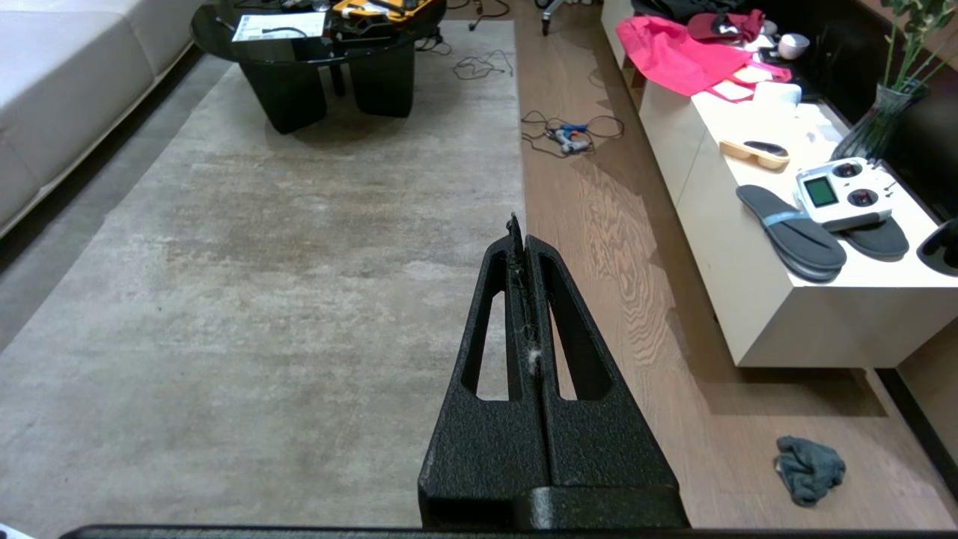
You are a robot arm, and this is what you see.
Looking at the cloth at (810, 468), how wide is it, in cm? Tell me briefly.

The real-world width of the cloth at (810, 468) is close to 13.1 cm.

